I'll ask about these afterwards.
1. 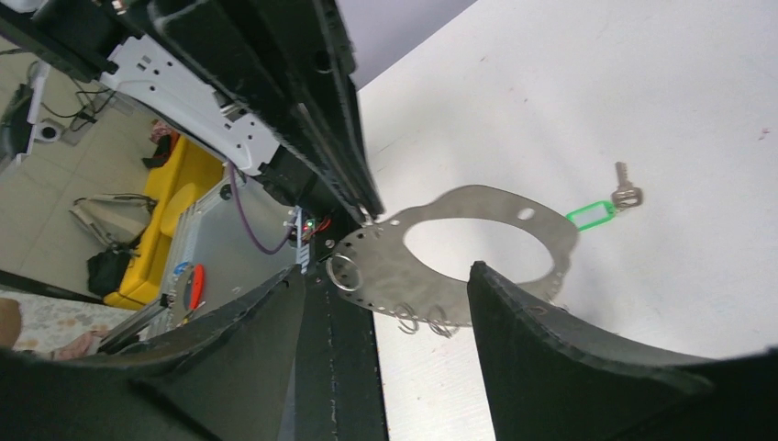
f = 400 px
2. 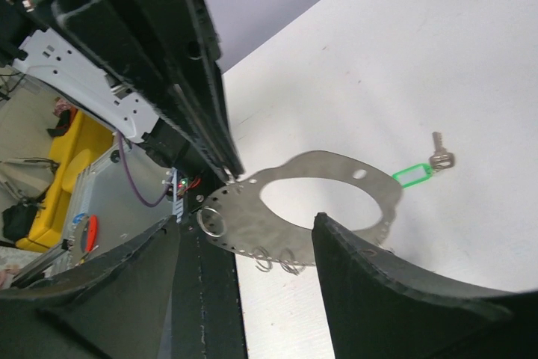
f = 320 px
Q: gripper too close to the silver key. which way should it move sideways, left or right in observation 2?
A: left
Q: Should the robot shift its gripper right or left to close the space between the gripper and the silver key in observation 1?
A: right
